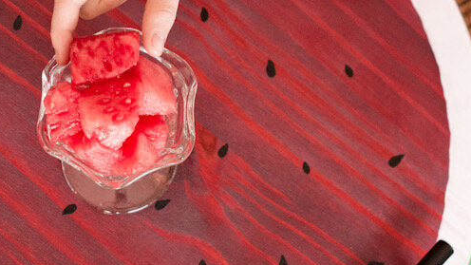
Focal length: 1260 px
Where along the depth axis is the glass bowl at pixel (151, 176), counting from the camera in mm? Answer in JSON.
Answer:
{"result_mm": 751}
I'm checking: the spot at (243, 163) further than 300 mm from the camera? Answer in JSON.
Answer:
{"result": true}
Estimate how far from the lens the spot at (146, 58) is. I need it in mm. Answer in JSON.
Answer:
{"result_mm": 705}
Estimate how far the glass bowl at pixel (151, 176) lies from the spot at (243, 163) in the physical scene. I need it in mm. Answer in JSON.
Answer:
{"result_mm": 56}
Would you say the spot at (197, 231) lies more than 1000 mm from where the camera is? Answer in JSON.
Answer:
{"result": false}
The spot at (21, 85) is how far from the camera in mm? Answer in JSON.
Answer:
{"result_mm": 764}
How far apart, point to point, are the spot at (146, 58) and the spot at (21, 85) in mm? Answer in JSON.
Answer:
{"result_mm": 97}
